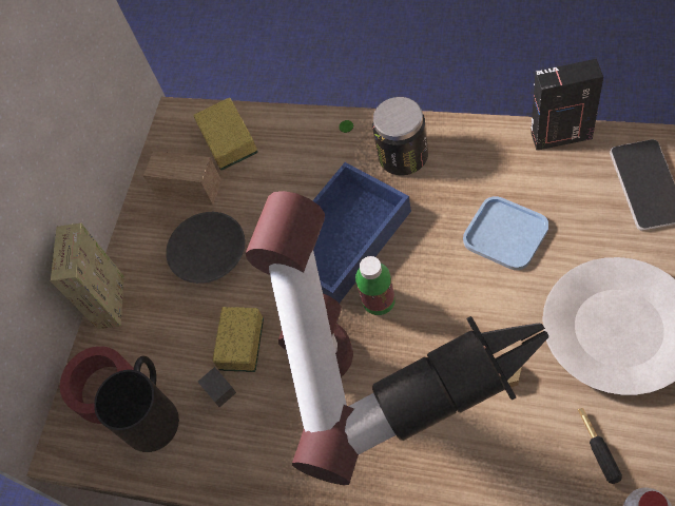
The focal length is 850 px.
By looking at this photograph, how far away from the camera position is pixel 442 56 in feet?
8.265

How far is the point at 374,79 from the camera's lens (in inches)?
99.08

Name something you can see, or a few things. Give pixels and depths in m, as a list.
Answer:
- jar (400, 136): 1.304 m
- bowl (205, 247): 1.385 m
- block (216, 387): 1.240 m
- tray (505, 233): 1.315 m

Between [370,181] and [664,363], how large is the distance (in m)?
0.504

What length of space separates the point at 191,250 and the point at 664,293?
0.722 metres

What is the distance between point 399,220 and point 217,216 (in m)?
0.297

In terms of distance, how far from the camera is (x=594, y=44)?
2.454 m

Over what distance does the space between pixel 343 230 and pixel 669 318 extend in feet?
1.625

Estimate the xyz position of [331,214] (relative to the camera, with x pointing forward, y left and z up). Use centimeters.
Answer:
(137.9, 1.0, 6.2)

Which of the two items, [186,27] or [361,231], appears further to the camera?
[186,27]

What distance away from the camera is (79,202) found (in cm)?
131.7

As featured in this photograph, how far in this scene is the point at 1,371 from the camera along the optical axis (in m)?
1.159

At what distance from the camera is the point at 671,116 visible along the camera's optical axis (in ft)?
7.548

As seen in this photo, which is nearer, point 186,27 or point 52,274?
point 52,274

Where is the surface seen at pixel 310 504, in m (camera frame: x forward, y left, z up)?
(1.164, 0.037, -0.344)

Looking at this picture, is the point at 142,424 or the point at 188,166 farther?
the point at 188,166

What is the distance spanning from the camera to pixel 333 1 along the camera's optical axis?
269.4 cm

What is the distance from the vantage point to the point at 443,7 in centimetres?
260.9
